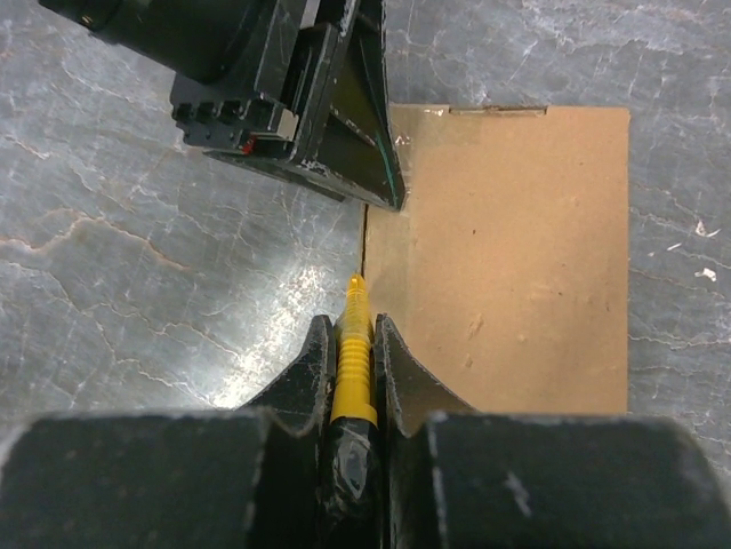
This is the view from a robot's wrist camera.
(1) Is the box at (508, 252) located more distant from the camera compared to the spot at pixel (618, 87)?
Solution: No
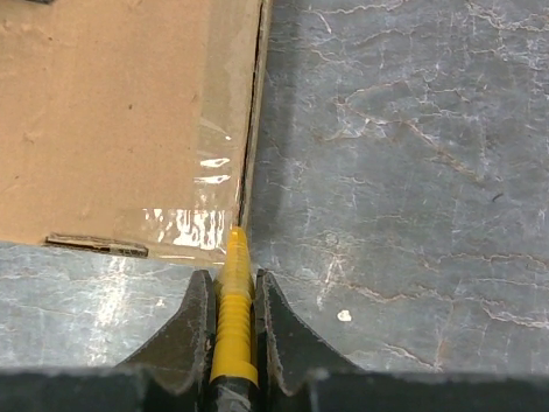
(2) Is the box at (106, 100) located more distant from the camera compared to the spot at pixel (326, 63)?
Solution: No
